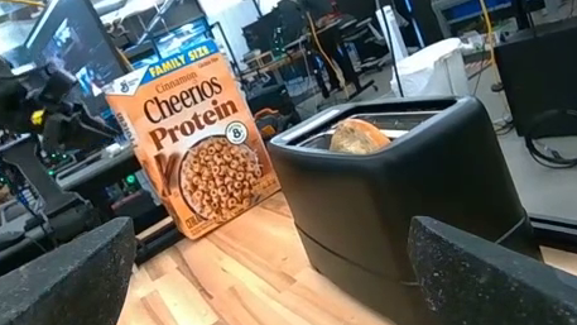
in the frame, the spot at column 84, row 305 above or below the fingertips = below
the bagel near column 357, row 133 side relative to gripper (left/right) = right
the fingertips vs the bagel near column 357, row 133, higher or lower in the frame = lower
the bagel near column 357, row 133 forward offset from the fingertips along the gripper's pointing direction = 9 in
